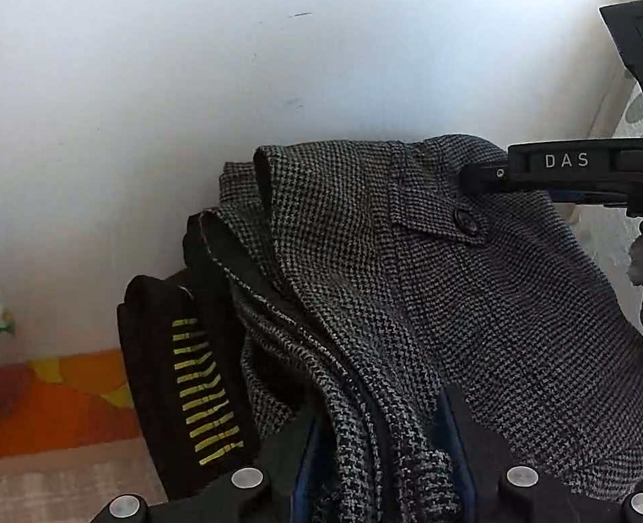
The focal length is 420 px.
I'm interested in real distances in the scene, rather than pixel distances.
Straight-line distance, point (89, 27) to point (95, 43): 1.0 centimeters.
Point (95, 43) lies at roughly 17.2 centimeters from the camera.
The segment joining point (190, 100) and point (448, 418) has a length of 20.7 centimeters.
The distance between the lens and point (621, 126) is 31.8 centimeters.
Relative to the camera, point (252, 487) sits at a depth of 7.6 centimeters.
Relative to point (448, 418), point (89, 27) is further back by 7.0 centimeters.
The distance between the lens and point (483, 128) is 31.2 centimeters.
